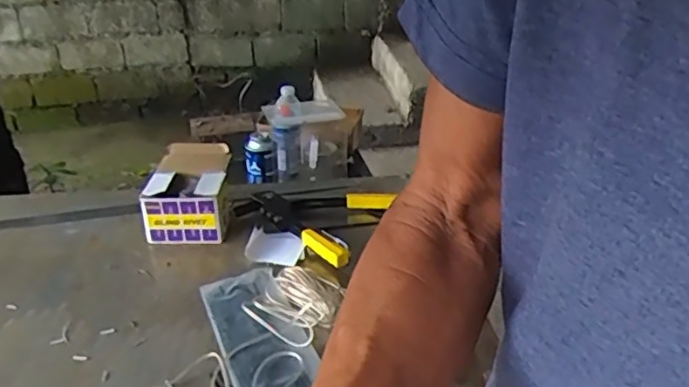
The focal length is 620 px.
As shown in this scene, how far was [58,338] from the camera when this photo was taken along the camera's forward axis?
0.75m

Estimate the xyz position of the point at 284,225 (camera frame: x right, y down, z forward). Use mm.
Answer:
(-93, 50, 962)

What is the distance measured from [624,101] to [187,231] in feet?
2.58

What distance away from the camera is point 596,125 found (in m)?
0.23

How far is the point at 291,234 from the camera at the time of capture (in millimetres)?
939

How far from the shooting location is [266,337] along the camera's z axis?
0.73 meters

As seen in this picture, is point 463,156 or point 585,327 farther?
point 463,156

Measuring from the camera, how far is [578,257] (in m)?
0.26

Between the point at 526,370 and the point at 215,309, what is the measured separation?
522 millimetres

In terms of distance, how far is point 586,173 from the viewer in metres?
0.24

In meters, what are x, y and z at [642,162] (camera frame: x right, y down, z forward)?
(0.106, -0.011, 0.221)

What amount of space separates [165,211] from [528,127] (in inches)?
28.19

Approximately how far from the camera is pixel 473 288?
0.36m

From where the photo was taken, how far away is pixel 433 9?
1.109 feet

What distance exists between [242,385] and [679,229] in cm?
54.0

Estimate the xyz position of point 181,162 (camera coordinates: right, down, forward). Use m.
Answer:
(-0.263, -0.050, 1.001)

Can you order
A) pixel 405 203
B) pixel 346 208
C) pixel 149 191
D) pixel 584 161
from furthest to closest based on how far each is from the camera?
1. pixel 346 208
2. pixel 149 191
3. pixel 405 203
4. pixel 584 161

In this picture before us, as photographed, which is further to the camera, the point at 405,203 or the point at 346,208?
the point at 346,208

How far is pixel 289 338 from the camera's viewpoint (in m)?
0.74

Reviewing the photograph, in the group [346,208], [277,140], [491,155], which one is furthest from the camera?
[277,140]

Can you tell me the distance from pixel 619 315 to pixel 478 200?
136 millimetres

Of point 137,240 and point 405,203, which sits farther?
point 137,240

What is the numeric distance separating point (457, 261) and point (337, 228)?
60.2 centimetres
